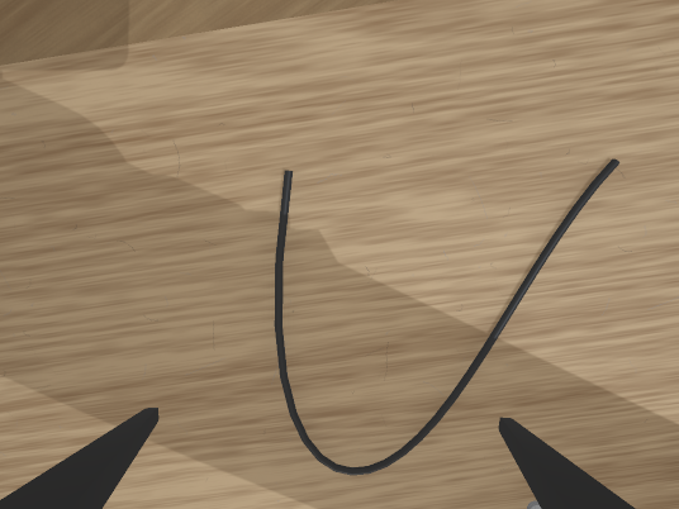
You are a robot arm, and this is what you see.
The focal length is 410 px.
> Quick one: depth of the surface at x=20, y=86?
around 19cm
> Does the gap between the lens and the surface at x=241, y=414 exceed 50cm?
no
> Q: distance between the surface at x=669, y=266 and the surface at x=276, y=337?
around 20cm
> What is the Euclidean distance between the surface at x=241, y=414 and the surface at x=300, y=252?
around 9cm
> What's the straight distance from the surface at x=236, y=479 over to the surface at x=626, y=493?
around 21cm
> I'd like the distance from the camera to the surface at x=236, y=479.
around 22cm
